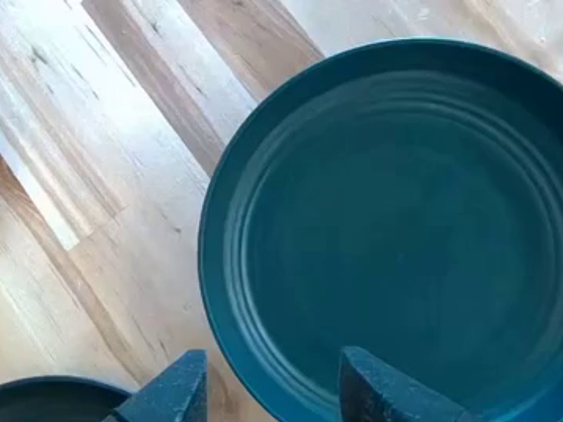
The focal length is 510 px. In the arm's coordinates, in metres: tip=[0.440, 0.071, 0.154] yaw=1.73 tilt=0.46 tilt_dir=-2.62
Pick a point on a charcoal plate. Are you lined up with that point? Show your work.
Charcoal plate: pixel (425, 236)
Where the gripper would land: (301, 342)
Gap right in the image ≈ 0.060 m
Gap up in the image ≈ 0.052 m
Image right, in the arm's axes = (cos(yaw), sin(yaw)) = (cos(1.73), sin(1.73)) = (-0.159, 0.987)
Image up, in the arm's axes = (-sin(yaw), cos(yaw)) = (-0.987, -0.159)
Move = gap right · image right + gap up · image up = 0.060 · (-0.159, 0.987) + 0.052 · (-0.987, -0.159) = (-0.061, 0.051) m
New position = tip + move = (0.440, 0.071) + (-0.061, 0.051) = (0.379, 0.122) m
Length of the move = √((-0.061)² + 0.051²) = 0.080 m
Lined up (within 0.02 m)? 0.080 ≥ 0.02, so no
